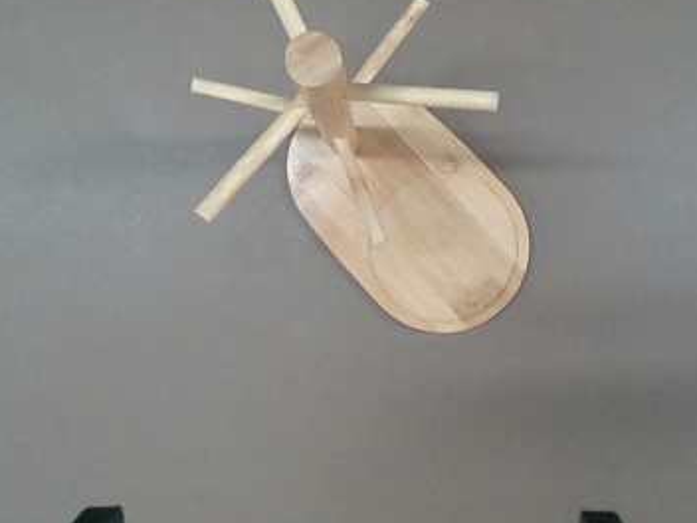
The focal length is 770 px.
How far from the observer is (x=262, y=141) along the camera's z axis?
373mm

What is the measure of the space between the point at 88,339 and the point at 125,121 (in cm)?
17.7

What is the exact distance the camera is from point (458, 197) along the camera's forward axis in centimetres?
60.8

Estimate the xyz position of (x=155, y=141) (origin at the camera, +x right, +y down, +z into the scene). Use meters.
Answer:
(-0.153, -0.096, 0.625)

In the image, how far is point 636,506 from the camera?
2.041 feet

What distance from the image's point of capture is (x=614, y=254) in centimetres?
61.5

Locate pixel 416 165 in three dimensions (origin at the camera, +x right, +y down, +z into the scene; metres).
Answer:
(0.055, -0.076, 0.607)

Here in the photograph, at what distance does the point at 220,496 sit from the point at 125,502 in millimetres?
77

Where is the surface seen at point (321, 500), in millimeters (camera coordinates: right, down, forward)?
(-21, 196, 631)

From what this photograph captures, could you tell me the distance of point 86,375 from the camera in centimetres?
63.3

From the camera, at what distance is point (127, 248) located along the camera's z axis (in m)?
0.63

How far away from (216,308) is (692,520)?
432 millimetres

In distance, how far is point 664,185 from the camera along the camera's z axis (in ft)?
2.01

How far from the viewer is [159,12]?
2.036ft

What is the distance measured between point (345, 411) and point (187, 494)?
0.480ft

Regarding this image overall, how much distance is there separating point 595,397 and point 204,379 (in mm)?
319

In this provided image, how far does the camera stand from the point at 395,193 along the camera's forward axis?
1.999ft

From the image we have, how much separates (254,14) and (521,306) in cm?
31.8
